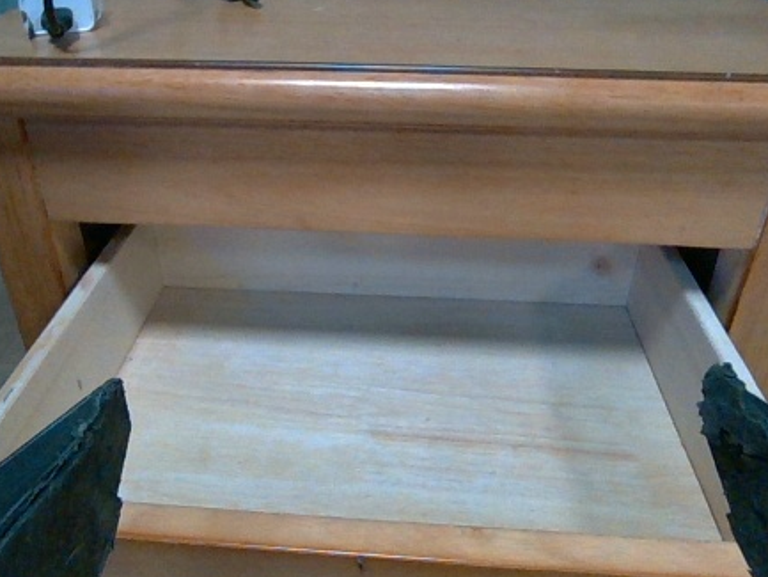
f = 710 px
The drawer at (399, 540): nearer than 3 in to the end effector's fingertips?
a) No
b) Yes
a)
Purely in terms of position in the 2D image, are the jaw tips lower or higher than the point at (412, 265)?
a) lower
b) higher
a)
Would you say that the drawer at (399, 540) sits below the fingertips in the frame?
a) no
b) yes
b)
